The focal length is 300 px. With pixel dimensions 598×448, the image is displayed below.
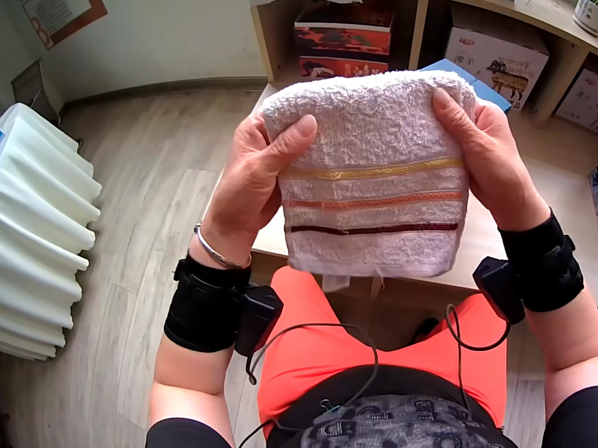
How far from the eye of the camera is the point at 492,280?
22.4 centimetres

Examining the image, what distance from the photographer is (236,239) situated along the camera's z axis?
0.24 metres

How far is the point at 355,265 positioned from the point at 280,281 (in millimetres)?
419

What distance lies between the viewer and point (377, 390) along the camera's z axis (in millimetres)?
363

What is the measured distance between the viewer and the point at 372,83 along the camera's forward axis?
0.20 metres

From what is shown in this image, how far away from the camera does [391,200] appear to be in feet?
0.78

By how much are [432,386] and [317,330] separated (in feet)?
0.75

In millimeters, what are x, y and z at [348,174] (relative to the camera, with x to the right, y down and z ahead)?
(36, -37, 223)

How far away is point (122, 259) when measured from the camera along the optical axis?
52.32 inches

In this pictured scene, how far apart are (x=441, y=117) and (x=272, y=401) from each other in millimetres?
483

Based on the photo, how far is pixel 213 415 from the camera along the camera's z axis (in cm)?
25.0

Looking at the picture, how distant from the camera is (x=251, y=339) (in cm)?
26.5

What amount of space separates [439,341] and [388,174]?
43.6 cm

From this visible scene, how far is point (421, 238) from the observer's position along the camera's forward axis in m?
0.24

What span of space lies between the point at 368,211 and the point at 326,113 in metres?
0.09

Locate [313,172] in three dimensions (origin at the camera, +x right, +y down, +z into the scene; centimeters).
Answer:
(1.0, -3.8, 22.3)

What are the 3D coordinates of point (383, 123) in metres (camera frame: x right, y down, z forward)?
(0.060, -0.074, 0.206)
